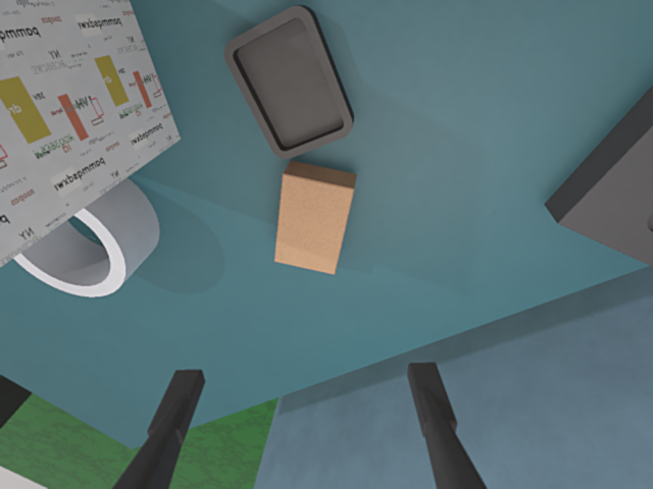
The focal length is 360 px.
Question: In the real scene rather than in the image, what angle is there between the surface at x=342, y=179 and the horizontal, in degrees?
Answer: 90

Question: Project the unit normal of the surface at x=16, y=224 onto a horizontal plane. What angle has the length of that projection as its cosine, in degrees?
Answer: 0

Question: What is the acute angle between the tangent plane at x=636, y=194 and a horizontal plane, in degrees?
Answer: 0

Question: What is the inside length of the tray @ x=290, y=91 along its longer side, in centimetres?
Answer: 6.2

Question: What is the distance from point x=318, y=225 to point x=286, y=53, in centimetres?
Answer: 10.6

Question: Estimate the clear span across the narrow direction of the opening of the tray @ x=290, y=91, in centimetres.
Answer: 4.5

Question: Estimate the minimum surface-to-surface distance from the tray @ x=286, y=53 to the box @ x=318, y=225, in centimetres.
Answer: 0.6

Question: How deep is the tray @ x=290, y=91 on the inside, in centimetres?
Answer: 0.8

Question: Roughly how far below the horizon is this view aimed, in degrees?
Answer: 54

